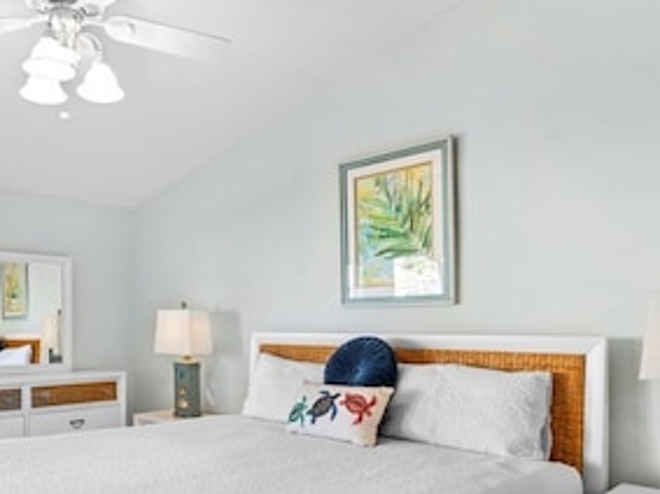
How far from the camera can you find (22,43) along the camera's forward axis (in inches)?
112

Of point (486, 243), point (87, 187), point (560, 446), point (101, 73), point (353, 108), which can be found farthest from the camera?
point (87, 187)

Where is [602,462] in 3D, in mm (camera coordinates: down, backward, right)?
(840, -2528, 1027)

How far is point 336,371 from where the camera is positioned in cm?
305

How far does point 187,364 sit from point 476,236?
2046mm

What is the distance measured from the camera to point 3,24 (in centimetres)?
203

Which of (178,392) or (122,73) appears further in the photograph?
(178,392)

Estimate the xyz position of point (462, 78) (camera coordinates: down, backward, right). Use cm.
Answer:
(-79, -328, 60)

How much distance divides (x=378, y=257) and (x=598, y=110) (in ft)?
3.87

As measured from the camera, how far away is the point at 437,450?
2539 millimetres

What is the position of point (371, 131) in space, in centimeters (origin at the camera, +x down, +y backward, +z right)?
(-61, -360, 20)

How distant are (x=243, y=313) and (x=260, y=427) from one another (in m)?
1.28

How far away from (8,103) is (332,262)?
1.96 metres

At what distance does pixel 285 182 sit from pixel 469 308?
1.43 meters

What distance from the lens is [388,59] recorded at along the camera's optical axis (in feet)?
11.7

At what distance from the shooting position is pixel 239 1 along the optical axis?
9.53 feet

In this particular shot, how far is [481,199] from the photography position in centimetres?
315

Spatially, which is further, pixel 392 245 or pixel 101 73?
pixel 392 245

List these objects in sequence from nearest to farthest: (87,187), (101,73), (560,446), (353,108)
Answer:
(101,73) < (560,446) < (353,108) < (87,187)

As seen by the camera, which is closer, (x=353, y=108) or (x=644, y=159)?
(x=644, y=159)

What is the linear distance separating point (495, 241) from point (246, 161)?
1.80 m

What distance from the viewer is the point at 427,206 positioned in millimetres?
3298

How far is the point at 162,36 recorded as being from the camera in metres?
2.27
